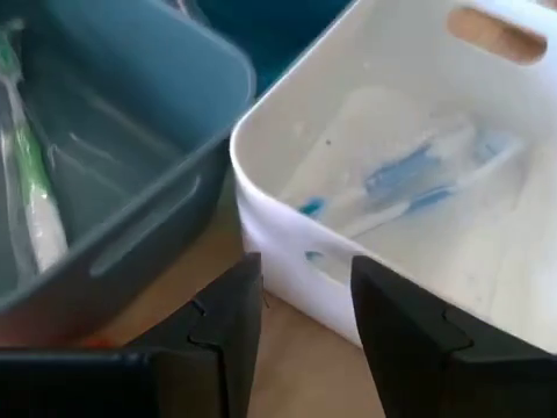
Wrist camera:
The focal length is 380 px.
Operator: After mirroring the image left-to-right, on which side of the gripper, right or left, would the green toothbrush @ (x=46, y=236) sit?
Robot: right
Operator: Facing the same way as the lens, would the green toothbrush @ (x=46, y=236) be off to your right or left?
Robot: left
